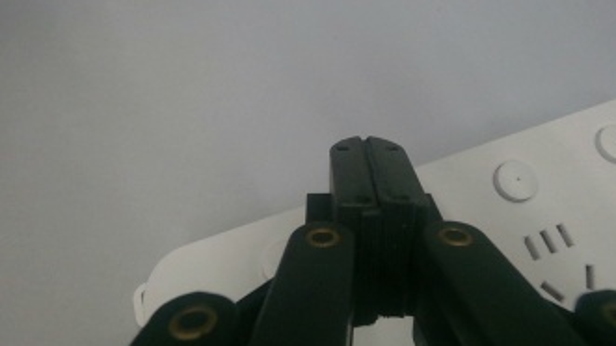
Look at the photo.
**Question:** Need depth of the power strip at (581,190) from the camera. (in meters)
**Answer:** Approx. 0.136 m

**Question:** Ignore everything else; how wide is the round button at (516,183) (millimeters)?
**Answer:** Approx. 14 mm

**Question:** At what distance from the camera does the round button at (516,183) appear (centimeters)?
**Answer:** Approx. 13.6 cm

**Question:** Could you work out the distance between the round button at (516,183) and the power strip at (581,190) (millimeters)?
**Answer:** Approx. 23 mm

